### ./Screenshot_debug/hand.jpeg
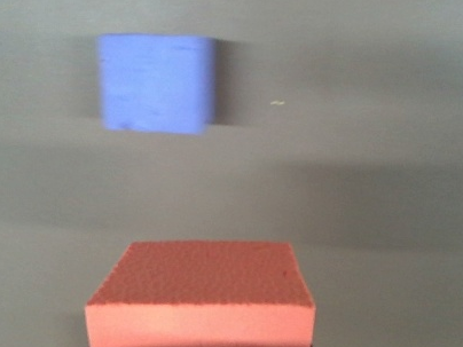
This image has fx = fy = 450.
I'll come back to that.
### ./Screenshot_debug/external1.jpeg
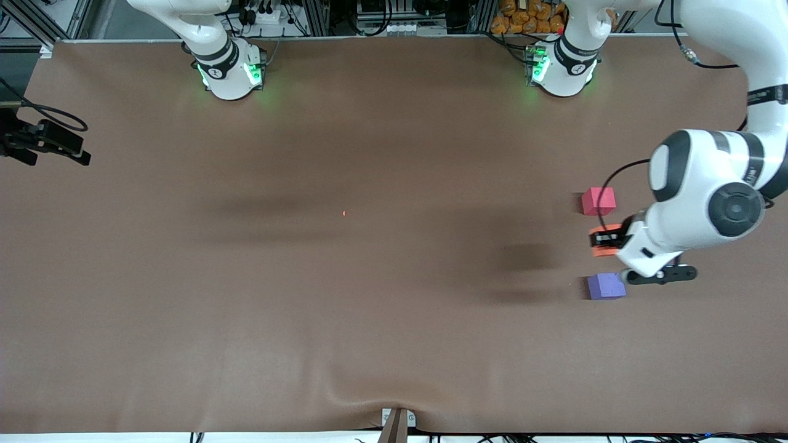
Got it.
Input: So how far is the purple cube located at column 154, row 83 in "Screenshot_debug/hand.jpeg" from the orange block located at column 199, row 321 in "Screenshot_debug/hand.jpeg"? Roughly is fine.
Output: 0.18 metres.
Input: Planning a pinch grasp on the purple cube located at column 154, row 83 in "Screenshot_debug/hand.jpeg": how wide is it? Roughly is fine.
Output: 0.06 metres.
